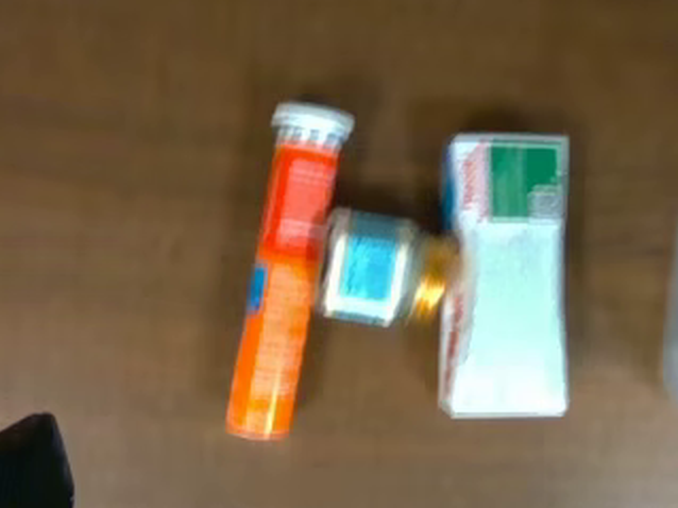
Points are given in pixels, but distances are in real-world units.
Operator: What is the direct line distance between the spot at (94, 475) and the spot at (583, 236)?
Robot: Around 24.9 cm
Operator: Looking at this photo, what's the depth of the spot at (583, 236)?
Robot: Around 32.7 cm
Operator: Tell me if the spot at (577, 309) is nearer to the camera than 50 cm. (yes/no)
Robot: Yes
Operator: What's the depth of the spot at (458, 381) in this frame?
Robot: Around 29.7 cm
